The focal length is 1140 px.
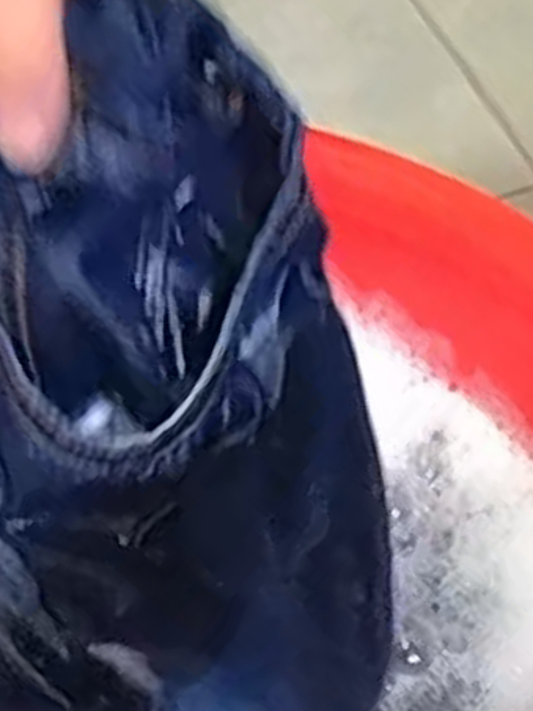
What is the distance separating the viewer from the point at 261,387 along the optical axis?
12.76 inches

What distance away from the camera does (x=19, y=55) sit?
0.27 m

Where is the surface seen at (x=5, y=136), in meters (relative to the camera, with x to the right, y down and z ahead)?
(-0.060, -0.049, 0.281)

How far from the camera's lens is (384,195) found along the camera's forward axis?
1.452ft

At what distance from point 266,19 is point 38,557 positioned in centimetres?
54.5

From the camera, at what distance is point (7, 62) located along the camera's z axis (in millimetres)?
273

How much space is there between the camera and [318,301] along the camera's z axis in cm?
32.4

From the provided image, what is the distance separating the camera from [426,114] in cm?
72.2

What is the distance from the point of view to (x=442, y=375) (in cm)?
45.2

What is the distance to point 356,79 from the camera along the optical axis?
0.74 meters

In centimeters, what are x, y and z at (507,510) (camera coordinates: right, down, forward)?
(8.9, 5.7, 41.5)

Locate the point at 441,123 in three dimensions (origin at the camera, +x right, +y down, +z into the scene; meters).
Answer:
(0.107, -0.138, 0.718)

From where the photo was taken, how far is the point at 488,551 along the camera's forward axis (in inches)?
15.98
